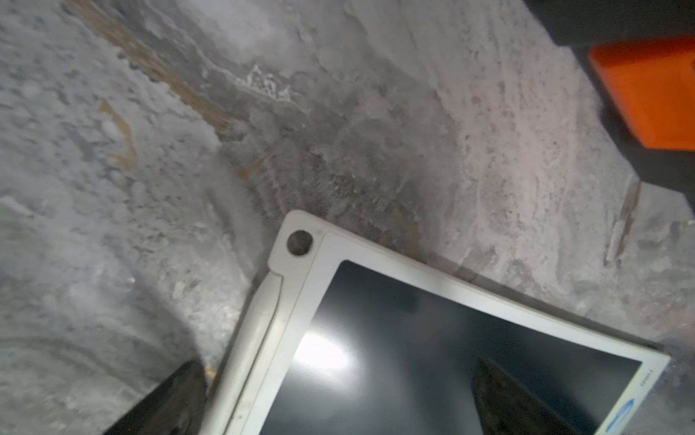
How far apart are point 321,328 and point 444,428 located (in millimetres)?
88

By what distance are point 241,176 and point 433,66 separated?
0.07 meters

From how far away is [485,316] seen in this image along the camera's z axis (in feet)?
0.40

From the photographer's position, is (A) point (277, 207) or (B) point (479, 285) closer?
(A) point (277, 207)

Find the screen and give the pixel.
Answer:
(401, 351)

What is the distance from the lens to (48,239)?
71 millimetres

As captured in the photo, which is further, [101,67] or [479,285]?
[479,285]

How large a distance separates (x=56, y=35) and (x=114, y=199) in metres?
0.04

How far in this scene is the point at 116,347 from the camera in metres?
0.08

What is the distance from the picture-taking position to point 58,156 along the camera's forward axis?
67 mm

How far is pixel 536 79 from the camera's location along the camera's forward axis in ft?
0.32

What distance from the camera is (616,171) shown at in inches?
4.73

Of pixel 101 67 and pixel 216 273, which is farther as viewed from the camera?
pixel 216 273

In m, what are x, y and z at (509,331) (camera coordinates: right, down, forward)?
(0.073, 0.048, 0.129)

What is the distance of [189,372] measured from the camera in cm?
8.6

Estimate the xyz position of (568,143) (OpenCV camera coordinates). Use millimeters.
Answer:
(85, -26, 111)

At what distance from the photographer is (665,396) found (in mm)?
196
